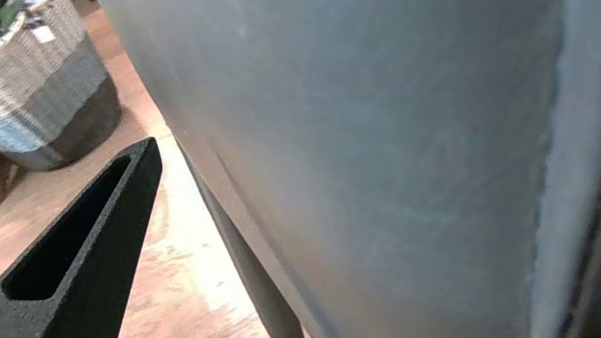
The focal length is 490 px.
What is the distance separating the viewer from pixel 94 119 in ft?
4.536

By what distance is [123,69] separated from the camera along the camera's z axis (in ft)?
5.621

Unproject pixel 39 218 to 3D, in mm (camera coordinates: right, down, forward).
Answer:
(-625, 118, 1191)

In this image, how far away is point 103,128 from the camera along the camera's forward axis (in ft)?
4.647

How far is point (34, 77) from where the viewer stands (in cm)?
117.9

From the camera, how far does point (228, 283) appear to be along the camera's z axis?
3.096 ft

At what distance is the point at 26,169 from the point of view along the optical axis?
4.344ft

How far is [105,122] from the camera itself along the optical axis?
1425 millimetres

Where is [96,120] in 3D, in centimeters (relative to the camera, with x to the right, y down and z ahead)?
(-57.0, -13.6, 139.0)

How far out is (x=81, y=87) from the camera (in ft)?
4.377

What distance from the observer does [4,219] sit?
1.201 metres
